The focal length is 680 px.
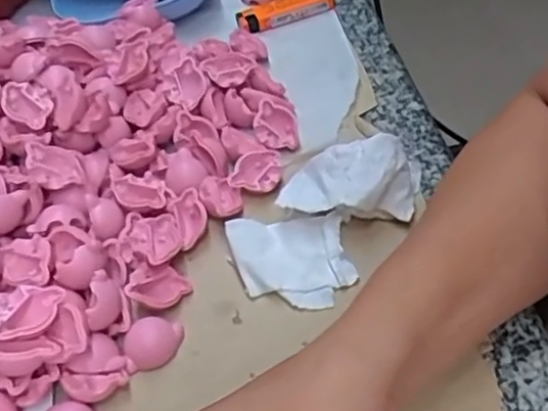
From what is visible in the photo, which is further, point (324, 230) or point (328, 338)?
point (324, 230)

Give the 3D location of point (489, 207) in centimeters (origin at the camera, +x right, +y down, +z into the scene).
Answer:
(10.6, 0.1, 32.8)

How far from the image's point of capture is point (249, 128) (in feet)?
1.541

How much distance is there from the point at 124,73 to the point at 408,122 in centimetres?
19.6

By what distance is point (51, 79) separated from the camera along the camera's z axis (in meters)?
0.440

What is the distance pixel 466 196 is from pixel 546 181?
40 mm

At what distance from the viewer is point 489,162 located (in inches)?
13.87

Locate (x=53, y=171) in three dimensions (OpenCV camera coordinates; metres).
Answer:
(-0.128, -0.020, 0.401)

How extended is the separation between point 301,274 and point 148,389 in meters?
0.102

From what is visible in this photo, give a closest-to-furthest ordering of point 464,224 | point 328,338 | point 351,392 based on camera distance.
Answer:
1. point 351,392
2. point 328,338
3. point 464,224

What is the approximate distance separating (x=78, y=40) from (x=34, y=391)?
0.775 ft

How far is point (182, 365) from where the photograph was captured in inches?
14.16

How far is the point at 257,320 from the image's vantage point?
1.229ft

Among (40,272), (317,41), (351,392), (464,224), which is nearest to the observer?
(351,392)

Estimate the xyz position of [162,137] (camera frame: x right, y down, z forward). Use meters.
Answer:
(-0.074, -0.045, 0.451)

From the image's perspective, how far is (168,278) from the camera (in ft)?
1.270

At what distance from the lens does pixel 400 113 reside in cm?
47.0

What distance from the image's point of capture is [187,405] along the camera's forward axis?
0.344m

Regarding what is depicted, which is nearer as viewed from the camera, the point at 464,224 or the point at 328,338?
the point at 328,338

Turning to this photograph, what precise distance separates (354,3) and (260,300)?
29.6 centimetres

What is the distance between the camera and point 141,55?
1.528 feet

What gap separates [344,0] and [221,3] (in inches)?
4.21

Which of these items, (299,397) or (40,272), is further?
(40,272)
